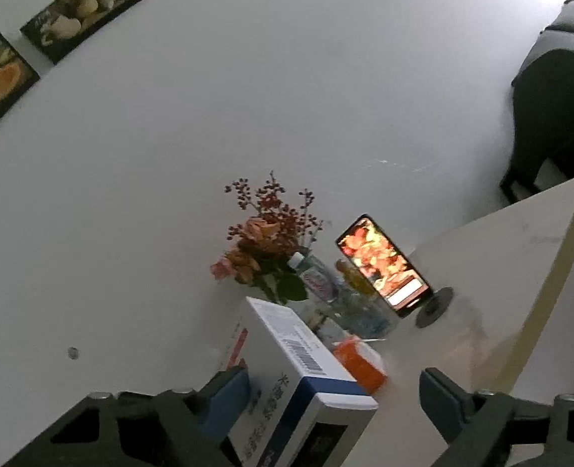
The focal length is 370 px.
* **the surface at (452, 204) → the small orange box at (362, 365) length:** 66 centimetres.
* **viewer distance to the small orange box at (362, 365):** 54 centimetres.
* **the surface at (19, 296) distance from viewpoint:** 81 centimetres.
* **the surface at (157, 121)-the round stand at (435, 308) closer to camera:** The round stand at (435, 308).
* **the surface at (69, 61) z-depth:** 96 centimetres.
